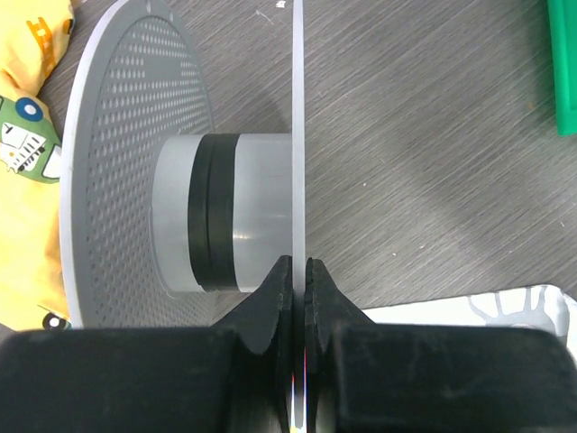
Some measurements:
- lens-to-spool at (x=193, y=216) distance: 174 mm.
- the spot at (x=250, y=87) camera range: 316 mm.
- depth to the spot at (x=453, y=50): 298 mm.
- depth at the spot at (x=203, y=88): 236 mm.
